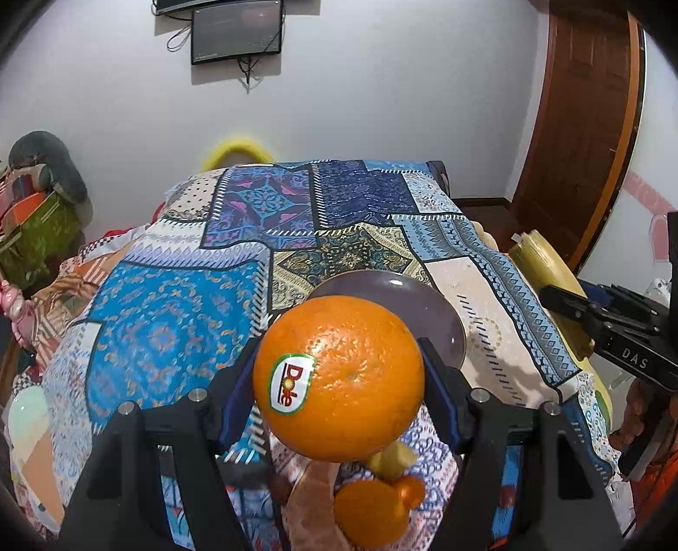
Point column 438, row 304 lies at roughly 322 mm from the camera.
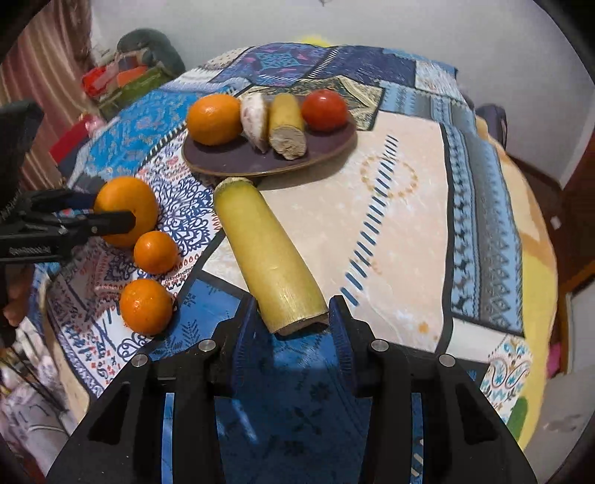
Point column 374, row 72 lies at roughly 328 mm from the camera.
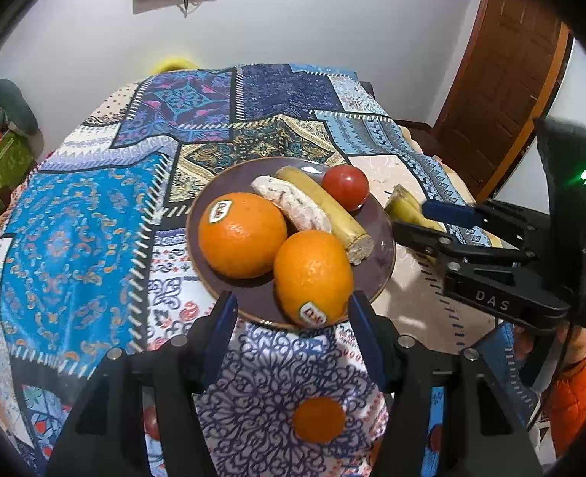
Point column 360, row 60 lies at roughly 1118 mm from the camera.
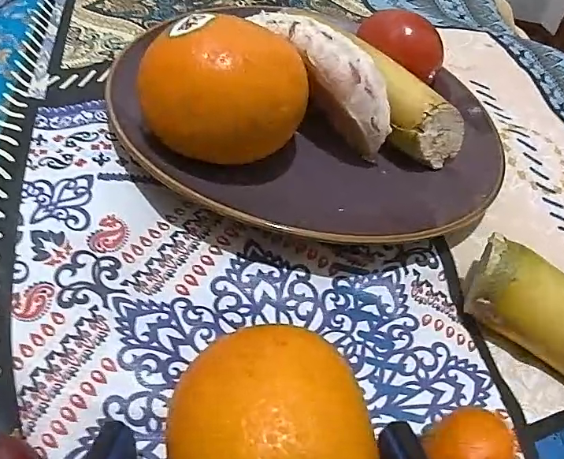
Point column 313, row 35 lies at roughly 193 mm from the camera.
